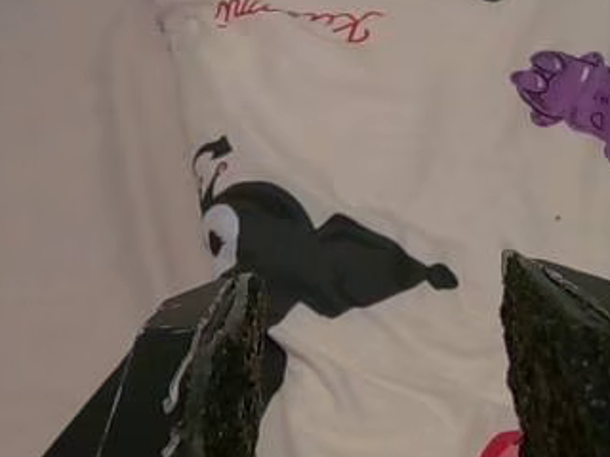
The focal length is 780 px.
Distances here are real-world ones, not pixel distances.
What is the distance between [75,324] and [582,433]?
490 millimetres

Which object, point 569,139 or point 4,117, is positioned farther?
point 4,117

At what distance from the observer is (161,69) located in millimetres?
719

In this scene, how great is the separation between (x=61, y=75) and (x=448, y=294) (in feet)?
1.558

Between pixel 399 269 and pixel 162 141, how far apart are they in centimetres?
26.9

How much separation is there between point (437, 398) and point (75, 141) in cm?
40.9

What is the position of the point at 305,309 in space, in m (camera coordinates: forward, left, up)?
(0.452, 0.000, -0.047)

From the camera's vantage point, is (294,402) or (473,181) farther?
(473,181)

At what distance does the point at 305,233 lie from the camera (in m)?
0.489

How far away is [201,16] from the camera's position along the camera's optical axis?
26.91 inches

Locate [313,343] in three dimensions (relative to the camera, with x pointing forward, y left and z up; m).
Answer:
(0.436, -0.004, -0.065)

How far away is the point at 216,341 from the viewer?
8.1 centimetres

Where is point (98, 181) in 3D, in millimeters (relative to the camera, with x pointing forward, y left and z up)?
(625, 167, 37)

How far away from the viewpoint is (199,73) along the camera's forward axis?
63.4 centimetres

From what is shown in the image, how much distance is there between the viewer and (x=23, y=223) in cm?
60.5

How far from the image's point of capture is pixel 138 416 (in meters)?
0.071

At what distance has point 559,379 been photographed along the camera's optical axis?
0.087 metres

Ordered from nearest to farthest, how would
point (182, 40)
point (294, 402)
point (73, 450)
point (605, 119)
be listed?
point (73, 450), point (294, 402), point (605, 119), point (182, 40)

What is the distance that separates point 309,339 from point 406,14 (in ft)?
1.063

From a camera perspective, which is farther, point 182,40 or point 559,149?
point 182,40

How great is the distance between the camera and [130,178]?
62.1cm

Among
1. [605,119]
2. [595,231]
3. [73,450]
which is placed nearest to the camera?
[73,450]

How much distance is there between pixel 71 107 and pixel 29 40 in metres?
0.145
